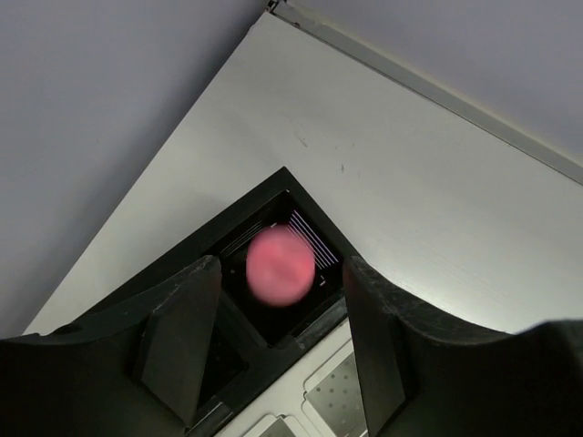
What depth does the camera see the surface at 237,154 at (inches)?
15.5 inches

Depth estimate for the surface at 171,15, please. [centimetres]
32.0 centimetres

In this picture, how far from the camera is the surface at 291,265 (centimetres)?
21.4 centimetres

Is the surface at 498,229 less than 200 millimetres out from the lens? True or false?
false

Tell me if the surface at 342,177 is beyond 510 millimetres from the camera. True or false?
false

